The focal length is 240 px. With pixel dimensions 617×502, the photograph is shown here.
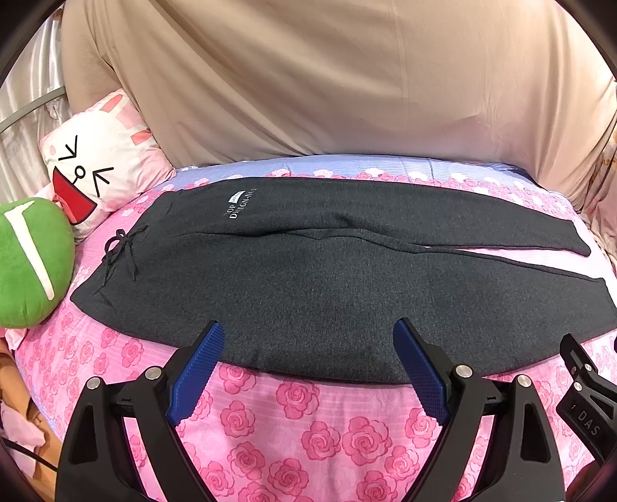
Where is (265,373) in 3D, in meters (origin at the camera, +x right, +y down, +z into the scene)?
(-0.038, 0.100, 0.189)

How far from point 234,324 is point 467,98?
0.54 m

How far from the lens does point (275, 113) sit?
0.44 m

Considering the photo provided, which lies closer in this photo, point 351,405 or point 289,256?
point 351,405

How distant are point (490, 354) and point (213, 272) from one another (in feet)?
1.03

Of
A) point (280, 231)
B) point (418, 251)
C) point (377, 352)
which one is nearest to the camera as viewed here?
point (377, 352)

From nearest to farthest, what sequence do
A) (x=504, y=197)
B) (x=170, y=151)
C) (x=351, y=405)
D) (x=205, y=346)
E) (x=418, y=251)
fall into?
(x=205, y=346) → (x=351, y=405) → (x=418, y=251) → (x=504, y=197) → (x=170, y=151)

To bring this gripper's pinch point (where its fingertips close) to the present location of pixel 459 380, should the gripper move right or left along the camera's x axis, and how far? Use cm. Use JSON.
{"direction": "right", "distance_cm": 5.1}

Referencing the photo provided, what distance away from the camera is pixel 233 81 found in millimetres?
370

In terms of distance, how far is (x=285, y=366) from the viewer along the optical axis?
18.9cm

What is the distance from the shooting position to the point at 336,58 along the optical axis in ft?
1.00

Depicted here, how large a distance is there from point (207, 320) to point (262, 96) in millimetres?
429

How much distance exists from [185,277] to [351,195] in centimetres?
28.2

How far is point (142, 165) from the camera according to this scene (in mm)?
483

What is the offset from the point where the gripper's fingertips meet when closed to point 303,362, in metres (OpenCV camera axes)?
(-0.005, 0.054, 0.060)

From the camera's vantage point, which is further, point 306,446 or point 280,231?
point 280,231

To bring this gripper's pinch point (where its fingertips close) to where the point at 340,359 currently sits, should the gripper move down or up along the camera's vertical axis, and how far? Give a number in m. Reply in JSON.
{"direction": "down", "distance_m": 0.051}

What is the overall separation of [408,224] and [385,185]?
113 mm

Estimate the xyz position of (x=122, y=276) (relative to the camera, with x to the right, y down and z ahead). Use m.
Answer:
(-0.276, 0.026, 0.272)

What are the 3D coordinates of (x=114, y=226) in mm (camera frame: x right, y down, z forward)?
(-454, -75, 413)

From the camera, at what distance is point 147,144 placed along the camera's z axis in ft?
1.60

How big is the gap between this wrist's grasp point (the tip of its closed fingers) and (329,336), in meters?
0.09

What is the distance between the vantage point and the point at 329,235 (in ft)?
0.97

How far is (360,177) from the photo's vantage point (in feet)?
1.44

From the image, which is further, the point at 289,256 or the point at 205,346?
the point at 289,256

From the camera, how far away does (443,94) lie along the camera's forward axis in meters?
0.31

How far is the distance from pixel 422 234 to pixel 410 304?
11.0 cm
